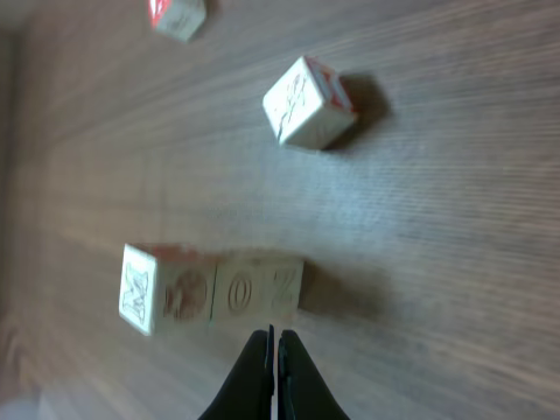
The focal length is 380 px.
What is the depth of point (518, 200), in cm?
14.0
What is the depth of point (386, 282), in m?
0.176
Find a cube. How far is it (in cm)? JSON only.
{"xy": [308, 106], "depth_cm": 17.3}
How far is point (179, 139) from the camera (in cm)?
30.8
